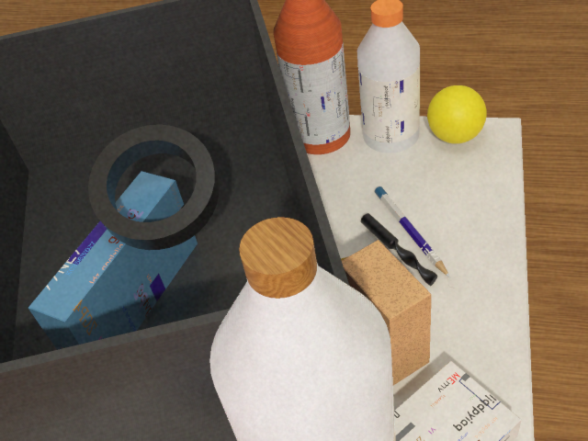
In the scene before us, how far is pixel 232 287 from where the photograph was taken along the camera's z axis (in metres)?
0.666

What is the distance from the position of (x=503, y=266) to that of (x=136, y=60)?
1.393 ft

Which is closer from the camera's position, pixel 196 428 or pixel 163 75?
pixel 196 428

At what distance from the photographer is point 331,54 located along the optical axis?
2.268ft

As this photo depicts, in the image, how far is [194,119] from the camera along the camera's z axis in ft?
2.663

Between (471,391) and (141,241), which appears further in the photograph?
(141,241)

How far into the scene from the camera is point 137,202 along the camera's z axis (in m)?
0.628

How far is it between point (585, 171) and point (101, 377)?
59.89 inches

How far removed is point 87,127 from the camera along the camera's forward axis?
79.0 cm

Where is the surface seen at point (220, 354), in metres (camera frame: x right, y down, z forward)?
(-0.034, 0.062, 0.329)

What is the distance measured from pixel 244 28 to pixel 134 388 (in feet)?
1.364

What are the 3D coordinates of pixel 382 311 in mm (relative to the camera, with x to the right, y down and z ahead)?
(64, 66, 514)

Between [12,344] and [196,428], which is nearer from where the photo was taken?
[196,428]

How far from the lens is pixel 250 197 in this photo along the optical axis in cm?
74.2

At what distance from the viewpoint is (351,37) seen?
2216 mm

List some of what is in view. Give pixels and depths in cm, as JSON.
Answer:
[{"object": "box", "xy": [113, 273], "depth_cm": 59.1}, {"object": "bottle", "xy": [300, 348], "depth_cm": 29.9}]

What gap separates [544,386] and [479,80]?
0.958m

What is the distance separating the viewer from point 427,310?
532 mm
